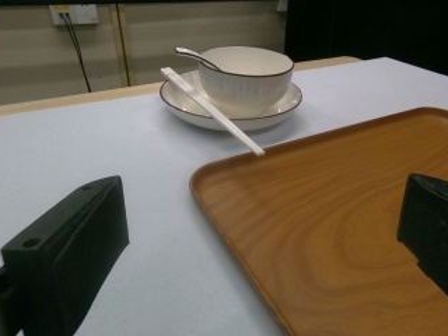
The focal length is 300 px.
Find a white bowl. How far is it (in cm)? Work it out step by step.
Position in the image: (245, 87)
Edge pixels: (202, 81), (290, 81)
Size in pixels = 290 - 202 = 88 px
Physical size ~ 10.1 cm
Depth = focal length * physical size / size in pixels = 300 * 10.1 / 88 = 34.4 cm
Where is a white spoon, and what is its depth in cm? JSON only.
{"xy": [181, 52], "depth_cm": 32.8}
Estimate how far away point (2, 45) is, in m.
1.142
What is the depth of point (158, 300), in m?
0.181
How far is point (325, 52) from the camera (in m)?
1.494
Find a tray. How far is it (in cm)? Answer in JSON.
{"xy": [301, 205], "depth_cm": 25.3}
